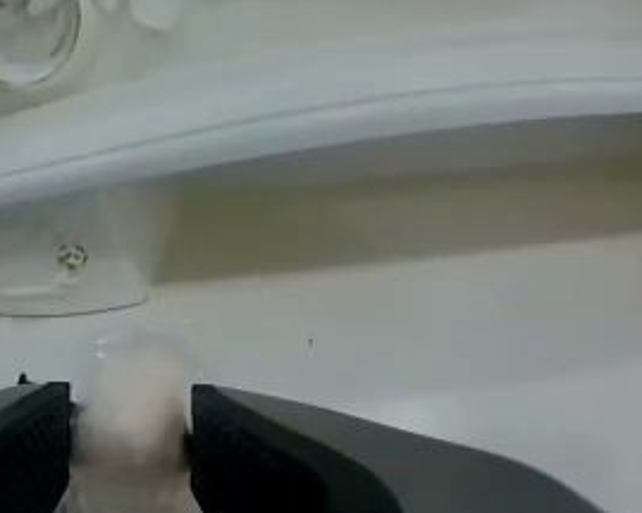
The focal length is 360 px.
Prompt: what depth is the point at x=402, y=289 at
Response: roughly 18 cm

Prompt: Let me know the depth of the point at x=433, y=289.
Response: roughly 18 cm

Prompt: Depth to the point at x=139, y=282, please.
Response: roughly 16 cm

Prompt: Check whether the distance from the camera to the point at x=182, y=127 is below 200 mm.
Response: yes

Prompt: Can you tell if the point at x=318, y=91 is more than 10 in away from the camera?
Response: no

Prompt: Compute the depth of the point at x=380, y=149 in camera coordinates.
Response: roughly 24 cm

